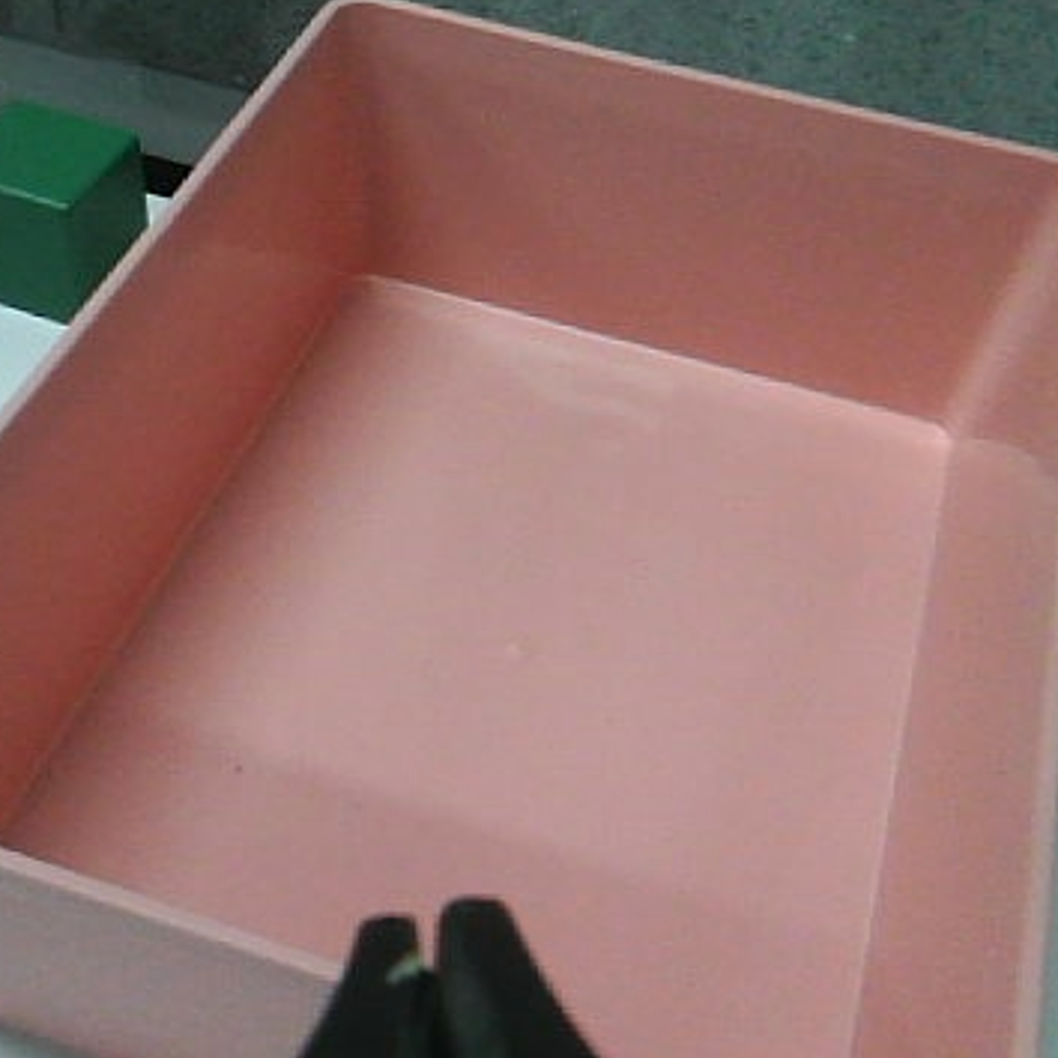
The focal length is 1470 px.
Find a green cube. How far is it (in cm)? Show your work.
Position in the image: (46, 192)
Edges: (12, 304), (65, 114)
Size in the image = √((65 - 12)² + (304 - 114)²) = 197 px
Physical size ≈ 6.6 cm
Depth = focal length × physical size / size in the image = 1470 × 6.6 / 197 = 49.2 cm
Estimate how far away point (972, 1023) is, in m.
0.280
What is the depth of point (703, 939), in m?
0.373
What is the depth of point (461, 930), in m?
0.108
